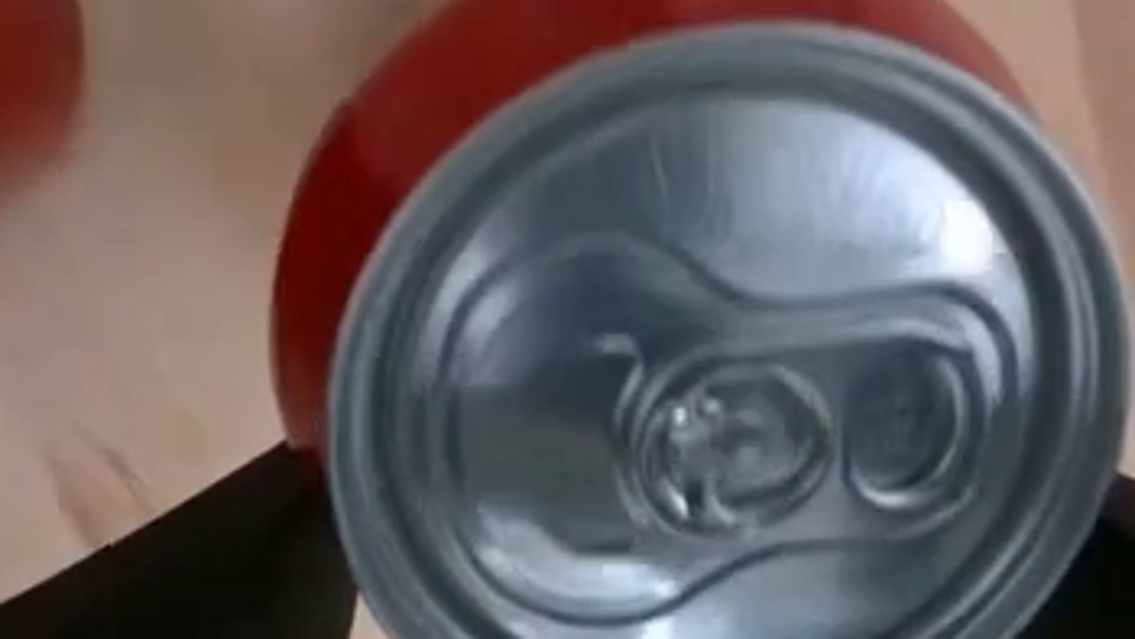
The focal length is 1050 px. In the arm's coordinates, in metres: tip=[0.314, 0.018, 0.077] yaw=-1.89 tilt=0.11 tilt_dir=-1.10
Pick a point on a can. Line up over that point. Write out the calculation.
Can: pixel (702, 358)
Going straight down, the gripper lands at: (670, 451)
Gap right in the image ≈ -0.003 m
Gap up in the image ≈ 0.021 m
Image right, in the arm's axes = (cos(yaw), sin(yaw)) = (cos(-1.89), sin(-1.89)) = (-0.314, -0.949)
Image up, in the arm's axes = (-sin(yaw), cos(yaw)) = (0.949, -0.314)
Move = gap right × image right + gap up × image up = -0.003 × (-0.314, -0.949) + 0.021 × (0.949, -0.314) = (0.021, -0.004) m
New position = tip + move = (0.314, 0.018) + (0.021, -0.004) = (0.335, 0.014) m
Length of the move = √(0.021² + (-0.004)²) = 0.021 m
Lined up to begin with (within 0.02 m)? 0.021 ≥ 0.02, so no
